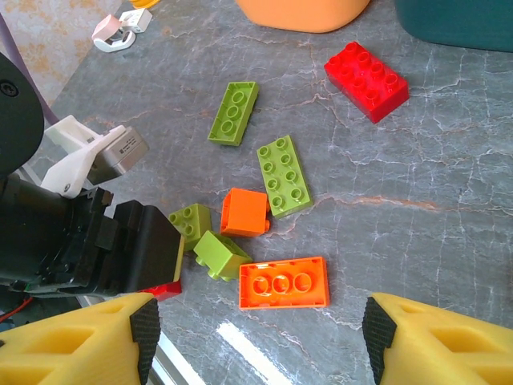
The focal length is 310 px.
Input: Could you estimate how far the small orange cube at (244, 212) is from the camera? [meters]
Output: 0.237 m
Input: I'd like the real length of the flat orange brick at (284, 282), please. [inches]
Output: 2.5 in
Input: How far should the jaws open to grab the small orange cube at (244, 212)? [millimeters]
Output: 39 mm
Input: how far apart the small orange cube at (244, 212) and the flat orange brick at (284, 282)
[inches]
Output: 2.3 in
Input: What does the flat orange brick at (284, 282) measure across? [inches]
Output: 1.2 in
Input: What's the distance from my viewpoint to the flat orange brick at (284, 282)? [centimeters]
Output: 21.8 cm
